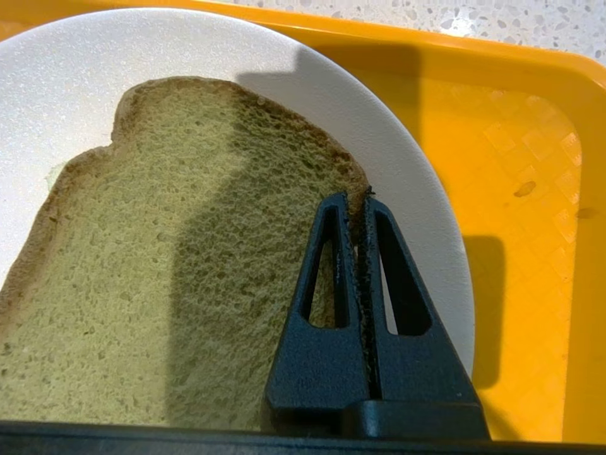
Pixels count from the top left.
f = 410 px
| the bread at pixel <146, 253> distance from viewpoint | 12.2 cm |
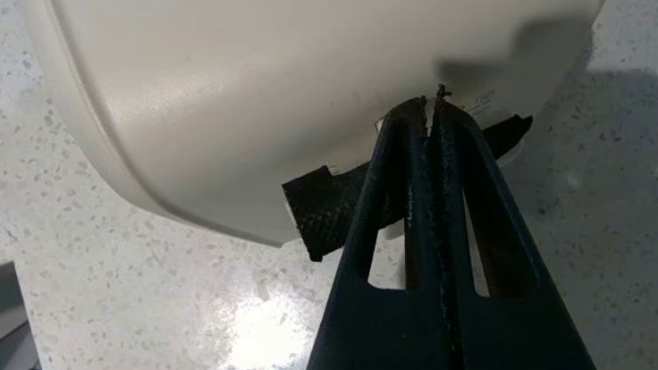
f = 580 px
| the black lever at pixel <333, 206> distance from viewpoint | 13.0 cm |
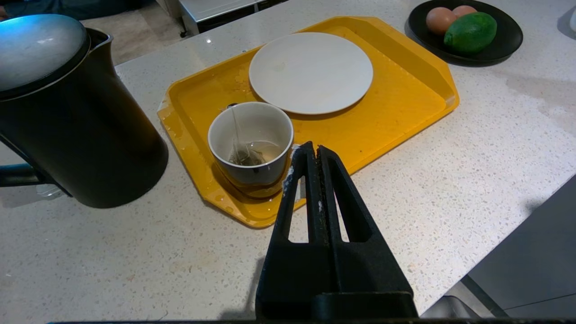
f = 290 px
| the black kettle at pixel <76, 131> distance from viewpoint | 28.1 cm |
